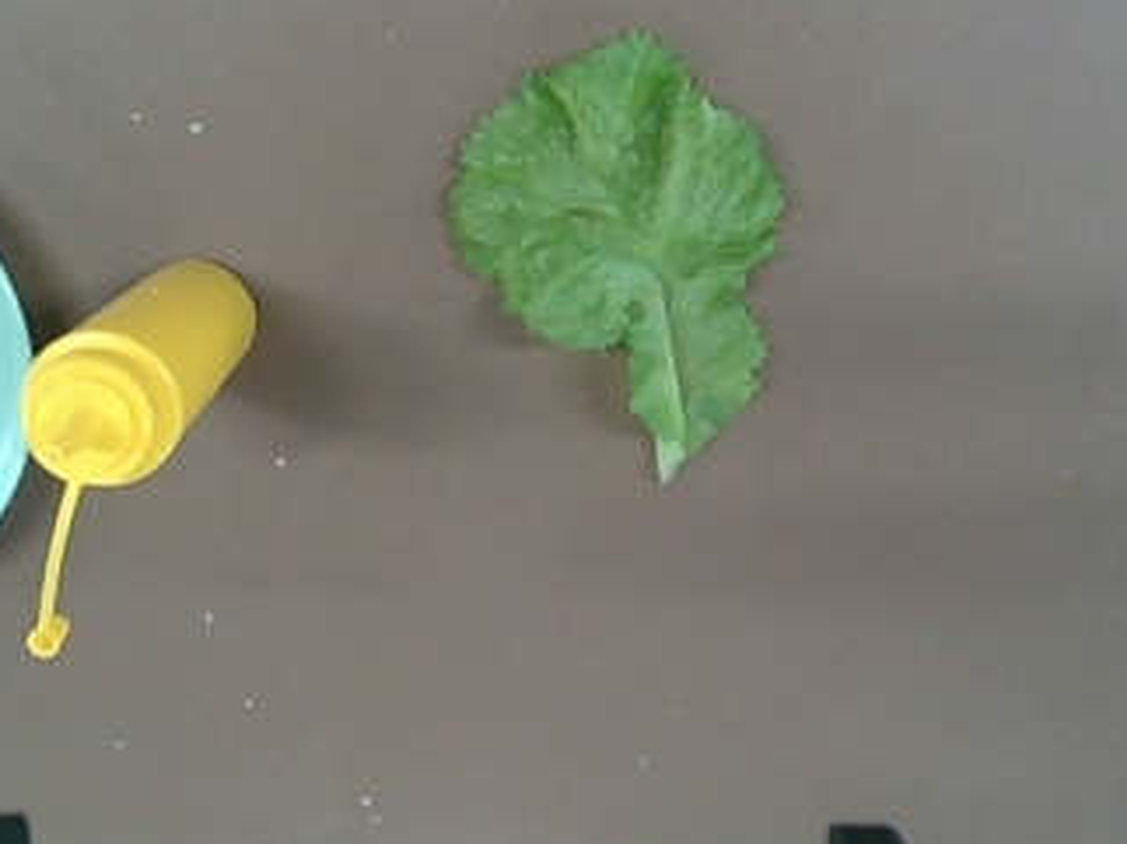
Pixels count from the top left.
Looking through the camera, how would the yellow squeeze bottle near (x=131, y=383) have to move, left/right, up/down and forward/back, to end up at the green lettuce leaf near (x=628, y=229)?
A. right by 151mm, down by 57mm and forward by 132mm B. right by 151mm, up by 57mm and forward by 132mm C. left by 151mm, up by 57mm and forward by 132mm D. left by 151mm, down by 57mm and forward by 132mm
B
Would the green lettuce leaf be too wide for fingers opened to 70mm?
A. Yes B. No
A
